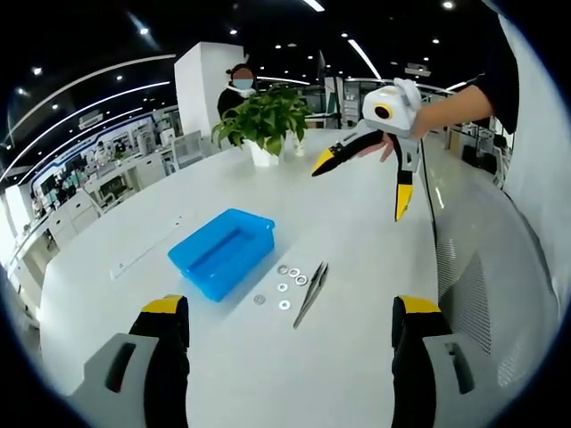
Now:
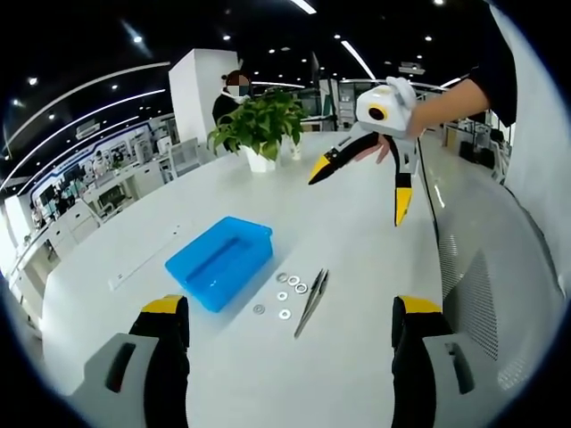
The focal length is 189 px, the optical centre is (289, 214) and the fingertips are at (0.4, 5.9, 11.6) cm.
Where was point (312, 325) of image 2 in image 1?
[311, 316]
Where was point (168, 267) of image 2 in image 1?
[170, 255]
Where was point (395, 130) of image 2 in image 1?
[400, 129]
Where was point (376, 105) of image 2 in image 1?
[383, 104]
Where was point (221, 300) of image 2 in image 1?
[222, 290]
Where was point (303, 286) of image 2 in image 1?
[303, 278]
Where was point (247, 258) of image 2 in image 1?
[249, 249]
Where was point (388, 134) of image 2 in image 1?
[392, 132]
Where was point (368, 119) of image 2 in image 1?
[374, 117]
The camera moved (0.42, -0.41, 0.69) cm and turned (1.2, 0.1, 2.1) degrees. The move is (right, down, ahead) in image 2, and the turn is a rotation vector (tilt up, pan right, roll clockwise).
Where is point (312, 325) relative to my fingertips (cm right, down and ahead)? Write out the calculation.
In image 1: (311, 316)
Lens distortion: too large to triangulate
Depth by eye ≈ 20.9 cm
Right of the camera ≈ 3.0 cm
Down from the camera ≈ 14.2 cm
Offset = (right, down, depth) - fingertips = (3.0, 14.2, 20.9) - (0.4, 5.9, 11.6) = (2.6, 8.3, 9.3) cm
Between the fingers? no
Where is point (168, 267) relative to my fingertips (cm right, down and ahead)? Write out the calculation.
In image 1: (170, 255)
Lens distortion: too large to triangulate
Depth by eye ≈ 26.0 cm
Right of the camera ≈ -20.3 cm
Down from the camera ≈ 8.9 cm
Offset = (right, down, depth) - fingertips = (-20.3, 8.9, 26.0) - (0.4, 5.9, 11.6) = (-20.7, 3.0, 14.4) cm
Between the fingers? no
